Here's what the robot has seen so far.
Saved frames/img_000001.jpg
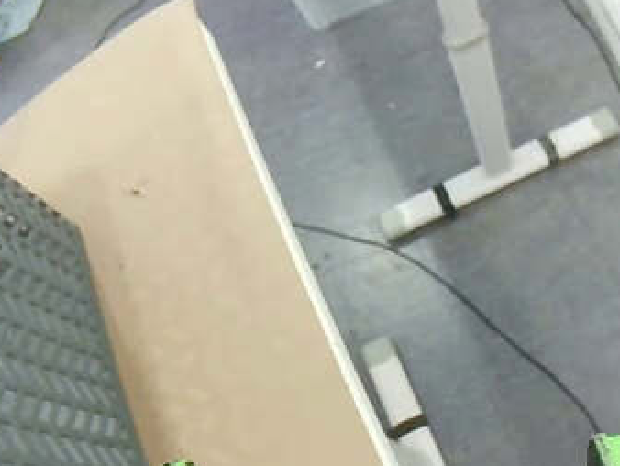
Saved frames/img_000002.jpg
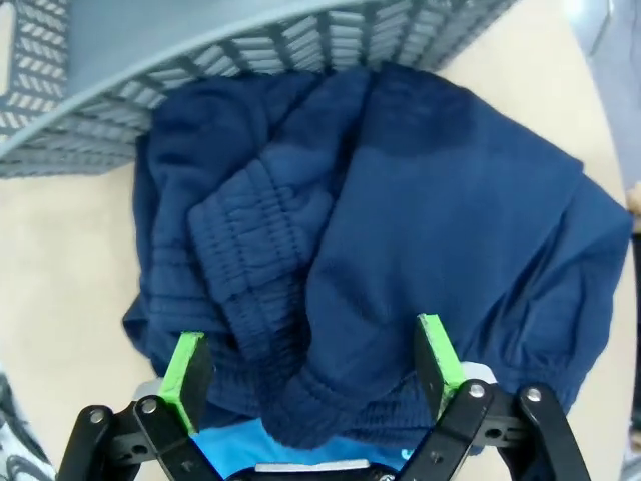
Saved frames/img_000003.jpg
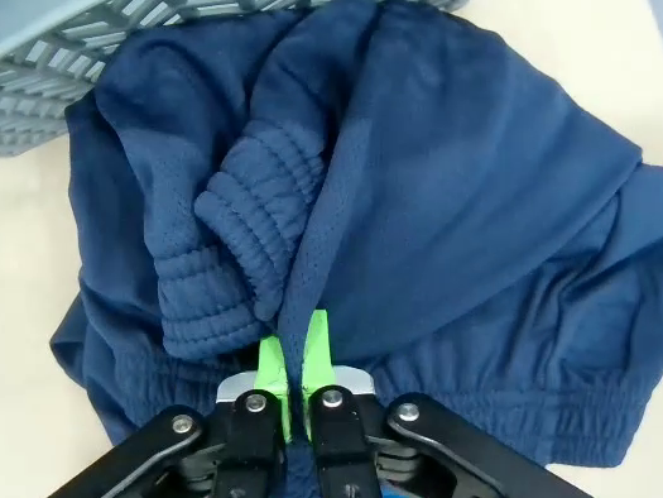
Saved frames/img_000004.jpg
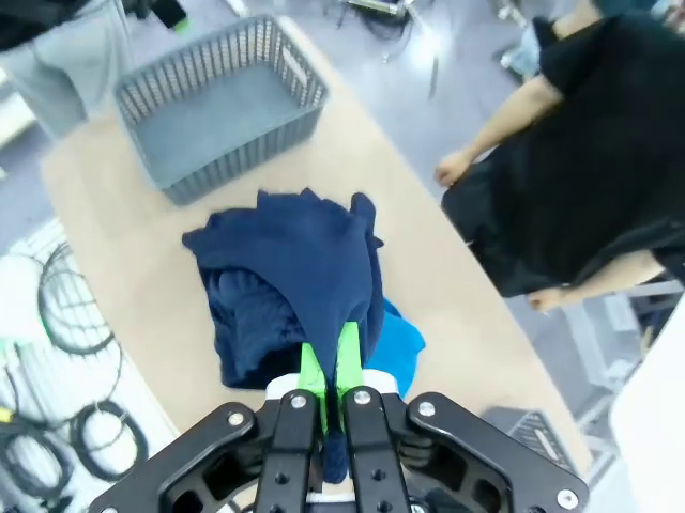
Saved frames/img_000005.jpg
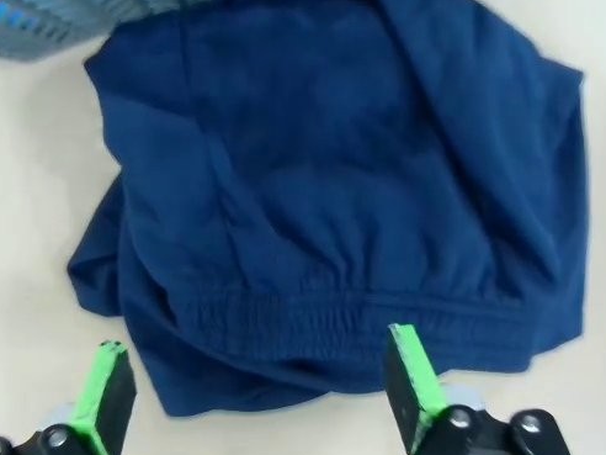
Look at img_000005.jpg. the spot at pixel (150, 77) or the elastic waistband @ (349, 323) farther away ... the elastic waistband @ (349, 323)
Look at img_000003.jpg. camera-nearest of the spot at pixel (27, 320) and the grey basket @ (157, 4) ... the grey basket @ (157, 4)
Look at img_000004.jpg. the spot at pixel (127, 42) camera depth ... 0.842 m
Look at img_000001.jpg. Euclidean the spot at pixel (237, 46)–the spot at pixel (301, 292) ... 1.437 m
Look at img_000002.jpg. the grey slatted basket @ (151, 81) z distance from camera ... 0.115 m
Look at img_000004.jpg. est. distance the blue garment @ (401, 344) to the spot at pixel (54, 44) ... 0.978 m
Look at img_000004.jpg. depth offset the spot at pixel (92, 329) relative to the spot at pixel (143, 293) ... 0.097 m
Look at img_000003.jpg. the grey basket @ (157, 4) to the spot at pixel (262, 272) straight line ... 0.080 m
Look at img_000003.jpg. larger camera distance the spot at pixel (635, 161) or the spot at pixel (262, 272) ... the spot at pixel (635, 161)
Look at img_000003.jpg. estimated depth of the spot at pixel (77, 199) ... 0.142 m
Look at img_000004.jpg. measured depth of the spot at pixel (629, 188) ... 0.481 m
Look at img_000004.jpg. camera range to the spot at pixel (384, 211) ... 0.675 m
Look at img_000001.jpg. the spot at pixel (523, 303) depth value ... 1.149 m
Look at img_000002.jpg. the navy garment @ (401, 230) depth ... 0.137 m
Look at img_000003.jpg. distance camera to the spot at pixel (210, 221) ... 0.123 m
